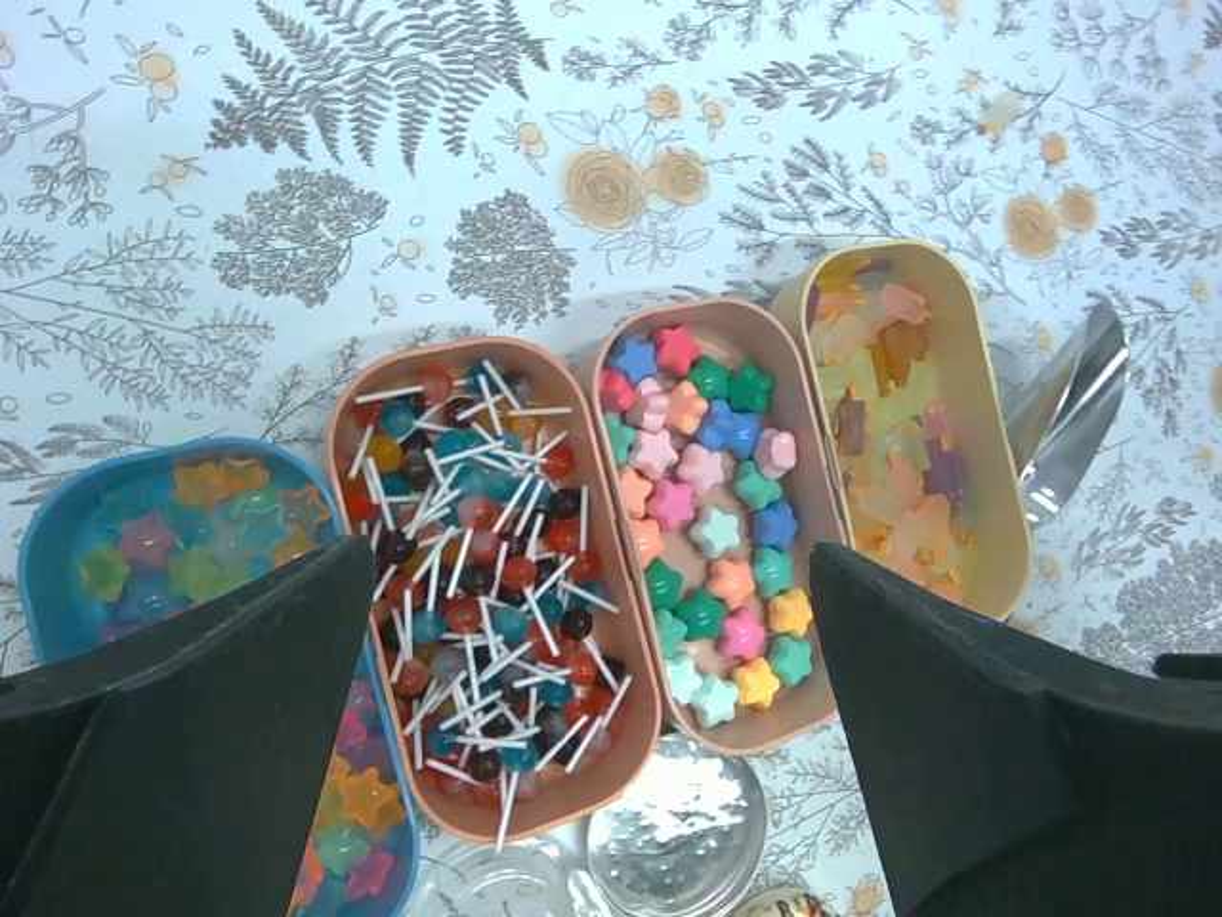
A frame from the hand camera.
How much length does the shiny metal scoop at [1062, 415] have? Tell me briefly. 3.8 in or so.
